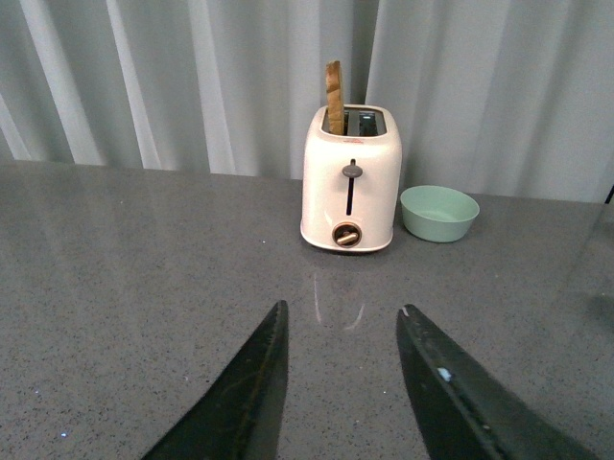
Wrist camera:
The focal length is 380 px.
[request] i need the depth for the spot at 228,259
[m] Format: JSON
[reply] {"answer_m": 0.540}
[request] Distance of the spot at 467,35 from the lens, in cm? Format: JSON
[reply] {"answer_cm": 59.9}
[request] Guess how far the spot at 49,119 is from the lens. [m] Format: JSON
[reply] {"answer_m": 0.805}
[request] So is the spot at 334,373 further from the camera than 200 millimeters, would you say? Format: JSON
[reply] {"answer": true}
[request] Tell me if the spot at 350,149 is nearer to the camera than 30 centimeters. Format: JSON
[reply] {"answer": false}
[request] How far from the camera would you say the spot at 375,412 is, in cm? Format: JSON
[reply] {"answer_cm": 34.0}
